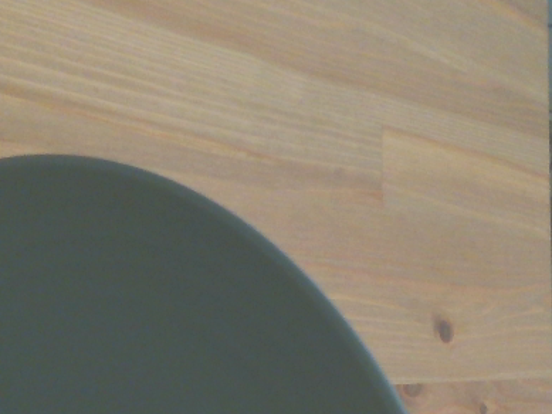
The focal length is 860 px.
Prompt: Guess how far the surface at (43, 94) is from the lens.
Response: Roughly 0.319 m.

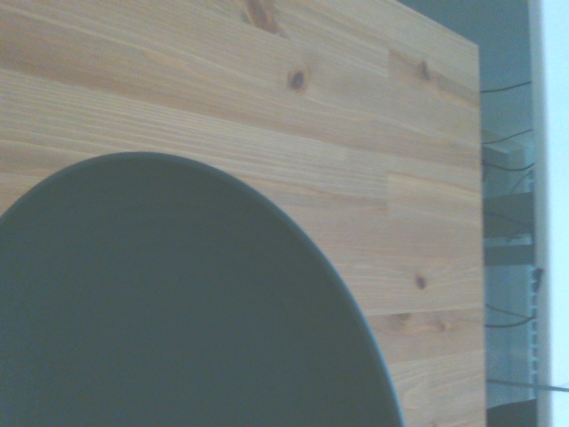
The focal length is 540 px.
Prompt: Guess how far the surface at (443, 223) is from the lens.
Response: Roughly 0.588 m.

